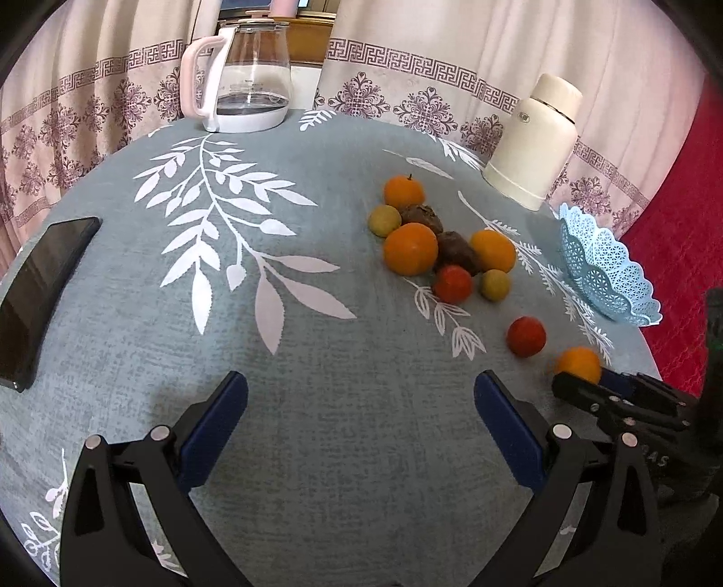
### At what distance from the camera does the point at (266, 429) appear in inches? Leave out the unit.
4.3

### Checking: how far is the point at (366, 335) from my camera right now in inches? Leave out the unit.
6.3

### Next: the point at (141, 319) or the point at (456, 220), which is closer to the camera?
point at (141, 319)

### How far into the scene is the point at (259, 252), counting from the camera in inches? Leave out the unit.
7.2

